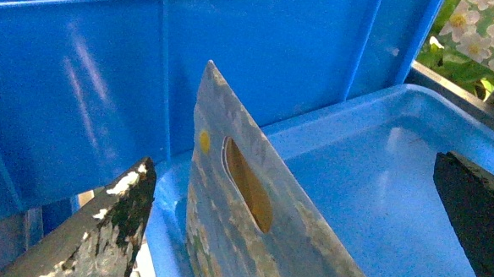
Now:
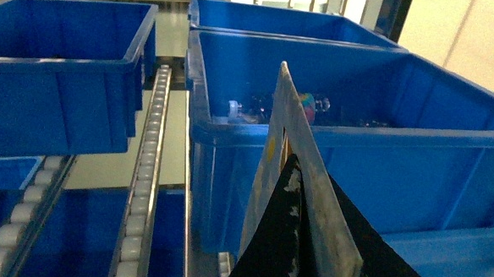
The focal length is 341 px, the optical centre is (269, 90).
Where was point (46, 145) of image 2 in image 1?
out of view
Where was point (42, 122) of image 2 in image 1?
out of view
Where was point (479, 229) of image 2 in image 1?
[382, 92]
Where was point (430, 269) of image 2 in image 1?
[335, 149]
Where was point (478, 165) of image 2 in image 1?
[379, 9]
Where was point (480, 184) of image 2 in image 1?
[381, 37]
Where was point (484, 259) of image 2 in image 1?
[389, 124]
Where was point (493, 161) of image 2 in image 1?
[395, 4]
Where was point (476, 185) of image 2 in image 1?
[377, 38]
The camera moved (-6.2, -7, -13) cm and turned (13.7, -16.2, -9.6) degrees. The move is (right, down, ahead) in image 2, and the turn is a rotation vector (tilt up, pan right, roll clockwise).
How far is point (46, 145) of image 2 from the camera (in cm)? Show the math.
In image 1: out of view, so can't triangulate
Depth by eye ≈ 51.9 cm
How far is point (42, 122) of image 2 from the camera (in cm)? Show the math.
In image 1: out of view, so can't triangulate
Depth by eye ≈ 50.2 cm
